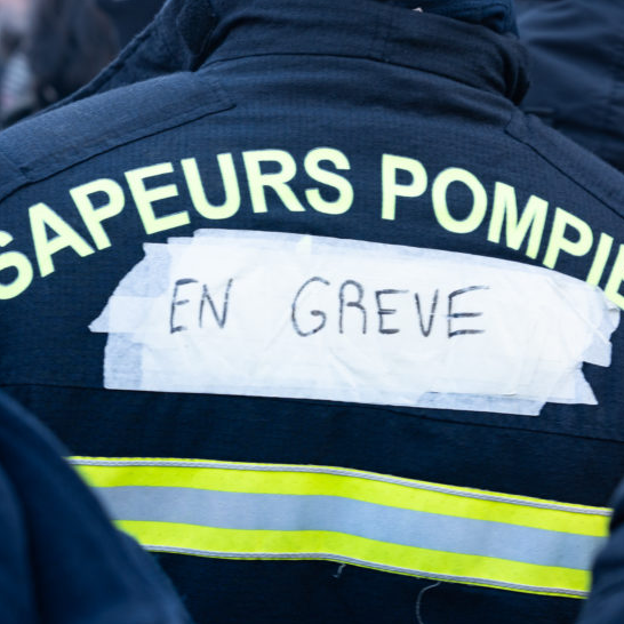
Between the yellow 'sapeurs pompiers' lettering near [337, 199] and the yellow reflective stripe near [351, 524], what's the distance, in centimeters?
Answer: 18.7 cm
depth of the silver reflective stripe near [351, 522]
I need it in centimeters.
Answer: 115.7 cm
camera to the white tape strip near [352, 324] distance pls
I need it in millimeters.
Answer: 1168 mm
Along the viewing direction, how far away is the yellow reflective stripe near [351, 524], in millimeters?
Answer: 1157 mm
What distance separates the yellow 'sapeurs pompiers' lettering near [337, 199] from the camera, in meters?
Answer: 1.191 m
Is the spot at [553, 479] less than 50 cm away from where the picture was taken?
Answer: no
